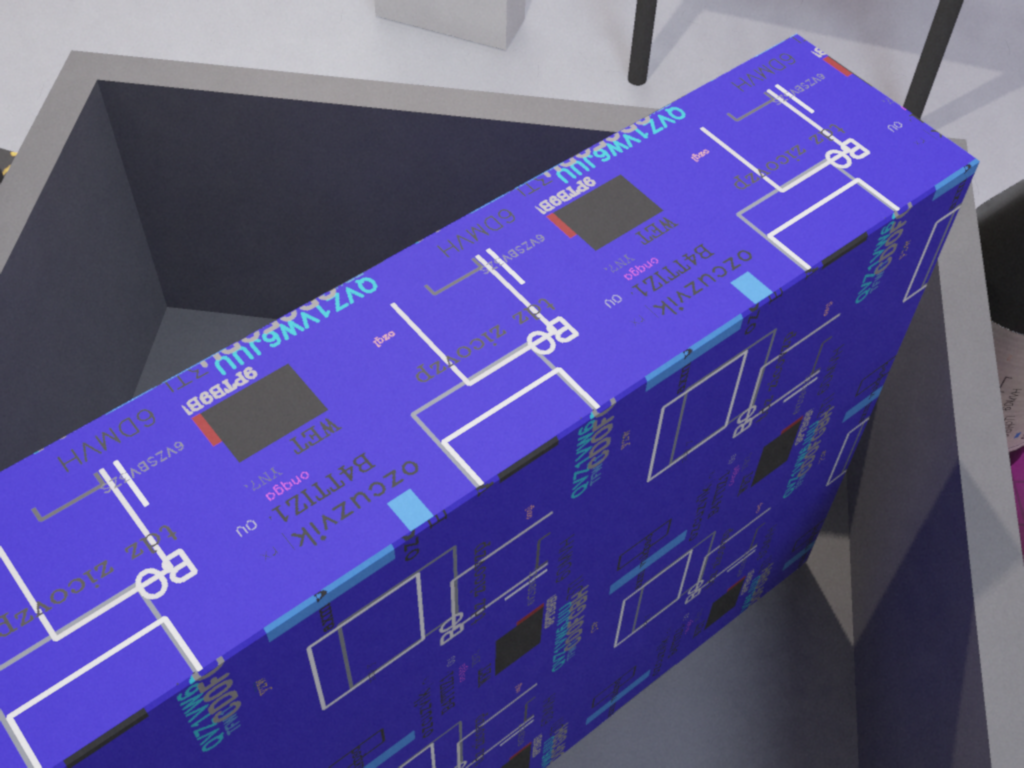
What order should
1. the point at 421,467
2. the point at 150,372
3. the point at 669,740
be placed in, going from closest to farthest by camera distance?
the point at 421,467 → the point at 669,740 → the point at 150,372

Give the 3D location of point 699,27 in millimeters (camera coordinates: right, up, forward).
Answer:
(281, 534, 1875)

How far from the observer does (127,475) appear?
234 mm

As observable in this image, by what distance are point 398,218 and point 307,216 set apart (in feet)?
0.112

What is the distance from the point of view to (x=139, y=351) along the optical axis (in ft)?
1.590

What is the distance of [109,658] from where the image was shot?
0.212m

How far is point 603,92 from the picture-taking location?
1.782 metres

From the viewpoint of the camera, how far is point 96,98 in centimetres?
41.8

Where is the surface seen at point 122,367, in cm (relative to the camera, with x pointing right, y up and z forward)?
(-14.6, 0.6, 46.9)

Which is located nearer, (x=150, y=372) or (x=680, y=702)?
(x=680, y=702)

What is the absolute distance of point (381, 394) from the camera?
0.809 ft

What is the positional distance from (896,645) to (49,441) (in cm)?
27.6

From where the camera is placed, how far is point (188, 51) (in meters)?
1.817

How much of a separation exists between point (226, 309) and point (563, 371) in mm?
286

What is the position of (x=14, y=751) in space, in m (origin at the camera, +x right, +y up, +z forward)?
(-0.080, -0.059, 0.202)

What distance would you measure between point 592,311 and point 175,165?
237 mm

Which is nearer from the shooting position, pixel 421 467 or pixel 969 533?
pixel 421 467

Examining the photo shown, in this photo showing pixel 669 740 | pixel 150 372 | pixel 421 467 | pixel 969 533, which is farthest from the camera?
pixel 150 372

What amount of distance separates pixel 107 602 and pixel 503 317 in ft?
0.312

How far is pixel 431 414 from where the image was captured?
24.4cm

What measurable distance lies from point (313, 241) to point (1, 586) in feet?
0.864

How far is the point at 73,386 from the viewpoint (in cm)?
42.6

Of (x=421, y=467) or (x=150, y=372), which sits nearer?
(x=421, y=467)
